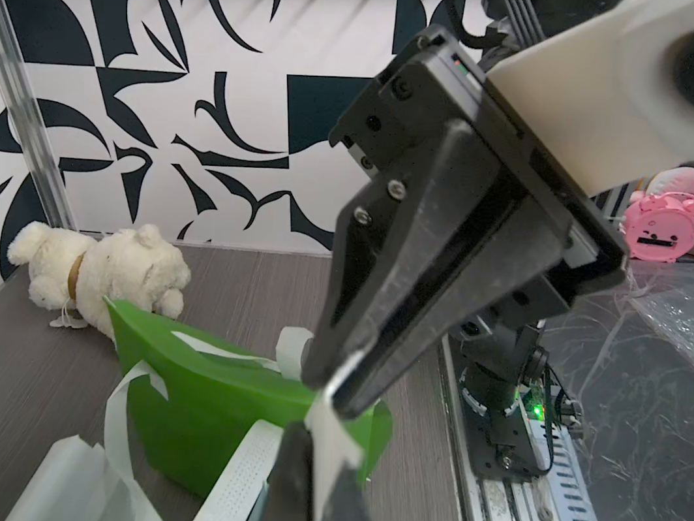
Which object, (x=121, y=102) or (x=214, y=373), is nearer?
(x=214, y=373)

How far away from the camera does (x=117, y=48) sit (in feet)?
2.154

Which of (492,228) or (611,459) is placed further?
(611,459)

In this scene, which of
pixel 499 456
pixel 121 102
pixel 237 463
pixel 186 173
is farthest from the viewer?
pixel 186 173

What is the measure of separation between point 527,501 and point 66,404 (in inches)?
21.85

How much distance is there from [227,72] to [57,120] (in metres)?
0.350

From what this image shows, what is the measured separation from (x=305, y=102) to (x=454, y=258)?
0.628 metres

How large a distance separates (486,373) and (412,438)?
11.4cm

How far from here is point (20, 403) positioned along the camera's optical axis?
55.1cm

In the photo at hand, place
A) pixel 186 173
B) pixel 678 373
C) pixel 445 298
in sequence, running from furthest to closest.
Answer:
pixel 186 173, pixel 678 373, pixel 445 298

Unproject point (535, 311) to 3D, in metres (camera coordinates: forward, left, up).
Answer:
(0.170, -0.068, -0.016)

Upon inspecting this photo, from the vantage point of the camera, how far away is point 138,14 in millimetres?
624

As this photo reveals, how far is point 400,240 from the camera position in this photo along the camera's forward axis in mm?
125

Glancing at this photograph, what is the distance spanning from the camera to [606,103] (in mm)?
118

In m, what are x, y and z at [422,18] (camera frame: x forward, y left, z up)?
(0.622, -0.111, 0.335)

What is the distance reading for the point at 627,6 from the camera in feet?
0.323

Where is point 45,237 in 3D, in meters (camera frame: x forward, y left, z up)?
(0.595, 0.437, 0.031)

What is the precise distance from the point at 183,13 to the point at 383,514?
0.682 m

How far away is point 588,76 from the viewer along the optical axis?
11.6 centimetres

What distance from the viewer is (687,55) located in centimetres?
9.0

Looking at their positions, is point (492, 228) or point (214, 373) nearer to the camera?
point (492, 228)

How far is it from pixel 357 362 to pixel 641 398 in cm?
64.6

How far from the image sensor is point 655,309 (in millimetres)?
744
